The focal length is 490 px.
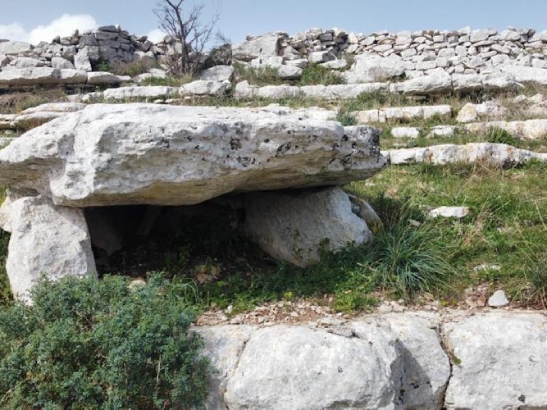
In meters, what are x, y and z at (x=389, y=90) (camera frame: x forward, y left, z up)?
(12.59, -2.98, 2.94)

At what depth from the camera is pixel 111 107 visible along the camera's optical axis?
4.03 metres

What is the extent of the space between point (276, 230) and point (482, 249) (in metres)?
1.99

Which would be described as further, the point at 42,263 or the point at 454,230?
the point at 454,230

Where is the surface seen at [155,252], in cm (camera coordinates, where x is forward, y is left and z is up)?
(489, 115, -46)

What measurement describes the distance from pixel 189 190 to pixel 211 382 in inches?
55.4

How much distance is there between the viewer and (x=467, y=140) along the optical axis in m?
8.29

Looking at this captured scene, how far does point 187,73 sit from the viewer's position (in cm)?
1571

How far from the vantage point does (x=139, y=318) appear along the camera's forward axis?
3233mm

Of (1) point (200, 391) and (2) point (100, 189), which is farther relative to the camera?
(2) point (100, 189)

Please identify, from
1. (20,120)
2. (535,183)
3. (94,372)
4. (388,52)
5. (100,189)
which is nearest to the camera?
(94,372)

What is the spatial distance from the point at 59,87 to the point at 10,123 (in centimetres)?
449

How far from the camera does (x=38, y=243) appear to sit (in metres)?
4.06

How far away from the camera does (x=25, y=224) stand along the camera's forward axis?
4210 millimetres

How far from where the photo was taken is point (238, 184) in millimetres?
4082

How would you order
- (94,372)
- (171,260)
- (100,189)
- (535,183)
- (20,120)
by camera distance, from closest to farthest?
(94,372) < (100,189) < (171,260) < (535,183) < (20,120)

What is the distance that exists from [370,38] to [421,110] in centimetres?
866

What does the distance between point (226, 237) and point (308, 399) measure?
224cm

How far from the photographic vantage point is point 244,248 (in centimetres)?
504

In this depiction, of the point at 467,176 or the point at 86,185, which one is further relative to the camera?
the point at 467,176

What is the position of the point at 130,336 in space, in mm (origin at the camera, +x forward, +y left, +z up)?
(3035, 860, -795)

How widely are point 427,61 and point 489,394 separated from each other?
1453cm

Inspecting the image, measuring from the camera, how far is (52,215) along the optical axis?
4266mm
